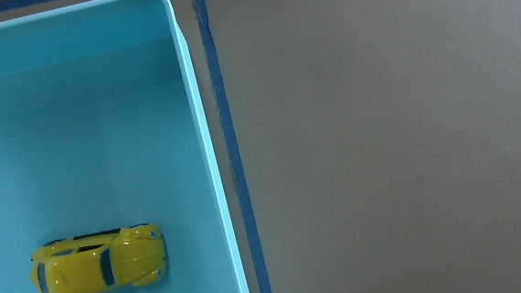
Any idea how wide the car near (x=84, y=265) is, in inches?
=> 2.0 in
